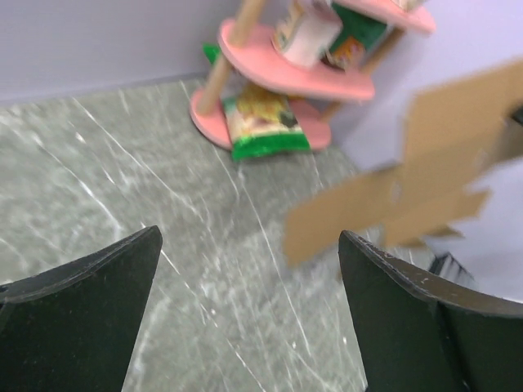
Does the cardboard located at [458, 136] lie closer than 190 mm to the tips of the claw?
No
